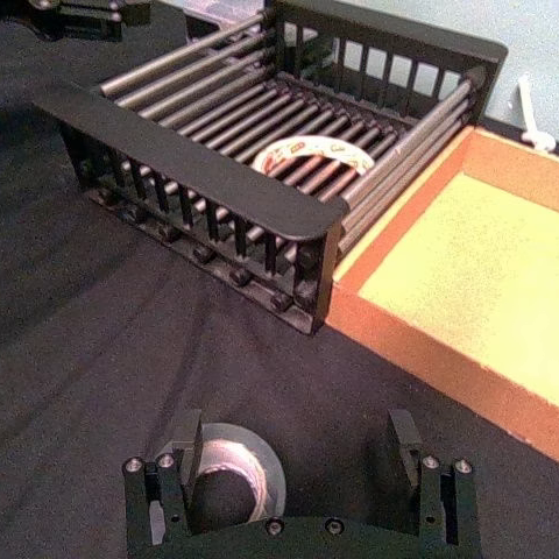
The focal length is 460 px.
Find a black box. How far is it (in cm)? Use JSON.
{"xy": [196, 157], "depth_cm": 23.5}
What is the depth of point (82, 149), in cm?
32.2
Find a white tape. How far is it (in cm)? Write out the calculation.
Pixel: (311, 153)
Opposite edges: (255, 156), (369, 154)
Size in the image = √((369 - 255)² + (156 - 154)²) = 114 px
True size ≈ 8.6 cm
Depth = focal length · true size / size in the image = 460 · 8.6 / 114 = 34.7 cm
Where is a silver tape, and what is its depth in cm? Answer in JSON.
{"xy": [239, 469], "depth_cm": 20.5}
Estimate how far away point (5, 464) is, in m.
0.216
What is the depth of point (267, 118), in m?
0.420
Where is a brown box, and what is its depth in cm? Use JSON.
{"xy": [509, 386], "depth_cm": 20.8}
